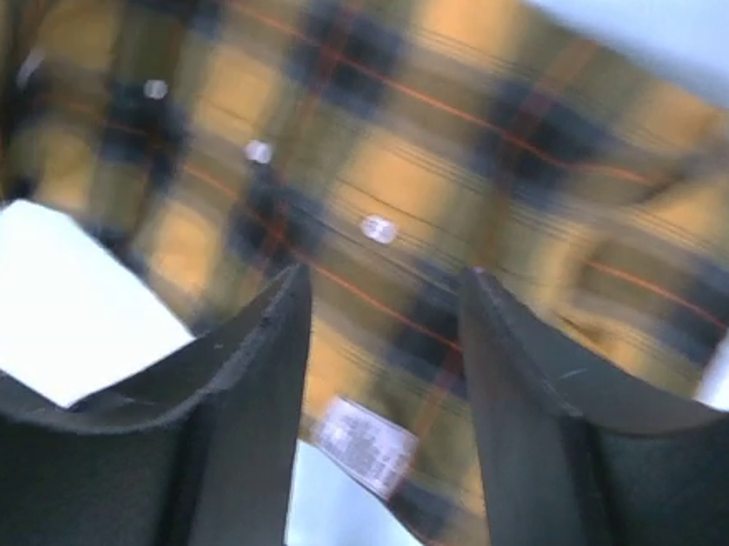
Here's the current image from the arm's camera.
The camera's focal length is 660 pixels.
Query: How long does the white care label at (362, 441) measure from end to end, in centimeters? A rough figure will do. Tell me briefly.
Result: The estimate for the length of the white care label at (362, 441) is 5 centimeters.
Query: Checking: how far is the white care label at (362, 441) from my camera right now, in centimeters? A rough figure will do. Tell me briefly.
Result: From the lens, the white care label at (362, 441) is about 35 centimeters away.
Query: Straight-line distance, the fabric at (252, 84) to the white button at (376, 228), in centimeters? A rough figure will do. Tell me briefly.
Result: Going straight from the fabric at (252, 84) to the white button at (376, 228) covers 13 centimeters.
